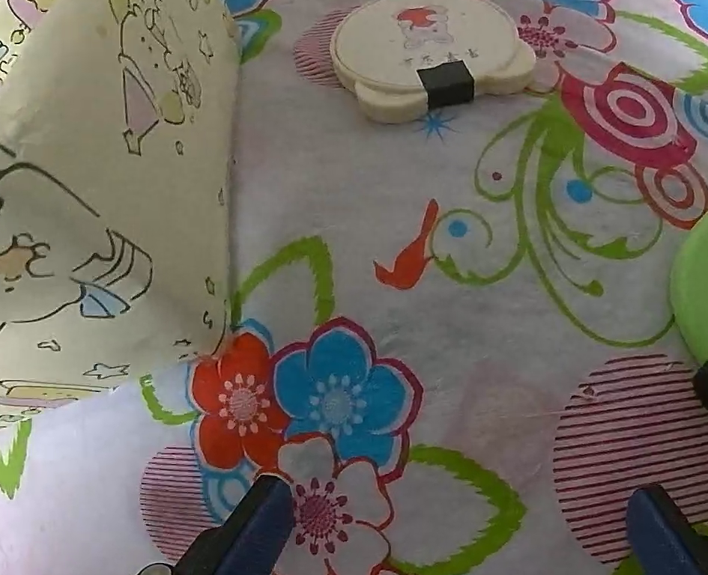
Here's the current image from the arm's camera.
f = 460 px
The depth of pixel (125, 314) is 9.5 centimeters.
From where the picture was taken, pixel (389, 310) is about 13.0 centimeters away.
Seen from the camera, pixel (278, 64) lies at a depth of 18.5 centimeters.
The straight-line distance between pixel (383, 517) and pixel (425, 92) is 13.5 centimeters.
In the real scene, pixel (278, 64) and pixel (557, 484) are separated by 19.2 centimeters, point to point.
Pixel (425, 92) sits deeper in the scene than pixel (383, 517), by 4.1 centimeters.
